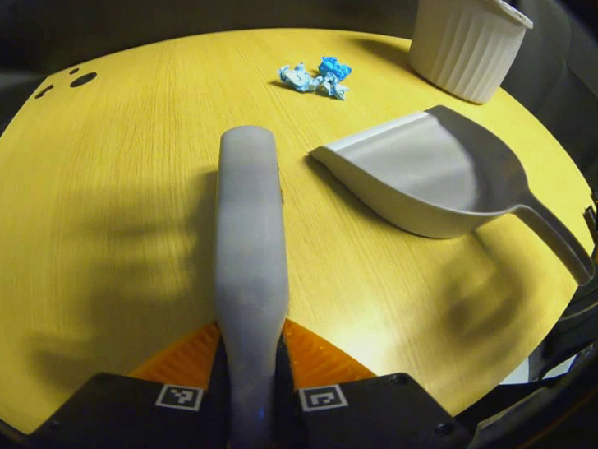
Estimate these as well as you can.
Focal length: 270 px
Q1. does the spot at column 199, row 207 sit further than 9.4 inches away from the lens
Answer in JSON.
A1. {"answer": false}

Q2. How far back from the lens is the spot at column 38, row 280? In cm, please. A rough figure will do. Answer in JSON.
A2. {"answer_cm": 13}

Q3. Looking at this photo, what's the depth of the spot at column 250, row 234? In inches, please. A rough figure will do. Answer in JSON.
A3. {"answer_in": 5}

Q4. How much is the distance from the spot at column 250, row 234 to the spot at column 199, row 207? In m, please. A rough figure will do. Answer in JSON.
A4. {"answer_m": 0.09}

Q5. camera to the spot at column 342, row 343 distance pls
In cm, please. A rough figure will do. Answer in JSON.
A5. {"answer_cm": 16}

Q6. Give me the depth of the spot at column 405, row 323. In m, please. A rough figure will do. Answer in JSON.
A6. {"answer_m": 0.17}

